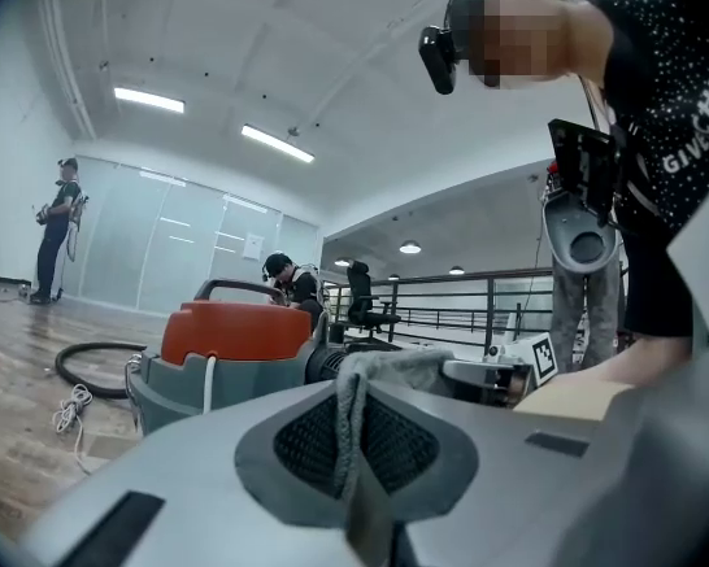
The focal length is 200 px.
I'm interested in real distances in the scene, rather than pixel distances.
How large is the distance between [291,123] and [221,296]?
350.3 centimetres

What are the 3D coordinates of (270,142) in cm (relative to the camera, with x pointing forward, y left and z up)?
(253.4, 130.4, 223.3)

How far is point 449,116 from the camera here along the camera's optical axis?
2.372m

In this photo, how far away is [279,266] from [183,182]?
10.182ft

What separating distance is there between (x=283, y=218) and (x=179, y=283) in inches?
94.56

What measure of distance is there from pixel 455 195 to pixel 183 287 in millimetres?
4494

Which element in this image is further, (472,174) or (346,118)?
(346,118)

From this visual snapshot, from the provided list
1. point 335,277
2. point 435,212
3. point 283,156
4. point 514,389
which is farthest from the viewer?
point 335,277

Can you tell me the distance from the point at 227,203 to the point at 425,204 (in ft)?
11.650

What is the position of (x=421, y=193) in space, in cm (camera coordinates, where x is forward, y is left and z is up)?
(264.3, -98.1, 130.8)

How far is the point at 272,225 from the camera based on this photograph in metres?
3.793

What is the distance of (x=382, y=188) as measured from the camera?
3315 millimetres

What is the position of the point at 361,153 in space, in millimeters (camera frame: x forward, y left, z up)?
(3713, -164, 2762)

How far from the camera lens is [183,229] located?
2689mm

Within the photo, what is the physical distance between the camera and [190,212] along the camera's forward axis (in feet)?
9.043

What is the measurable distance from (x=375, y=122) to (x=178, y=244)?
411.6 centimetres

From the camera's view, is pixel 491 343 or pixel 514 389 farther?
pixel 491 343

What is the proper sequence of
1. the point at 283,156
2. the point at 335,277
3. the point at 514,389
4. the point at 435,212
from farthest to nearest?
the point at 335,277
the point at 435,212
the point at 283,156
the point at 514,389

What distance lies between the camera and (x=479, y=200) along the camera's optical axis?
401.5 cm

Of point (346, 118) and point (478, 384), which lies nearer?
point (478, 384)

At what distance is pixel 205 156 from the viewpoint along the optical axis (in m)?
2.865

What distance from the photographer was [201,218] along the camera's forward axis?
2.901 metres

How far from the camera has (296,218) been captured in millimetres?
4165
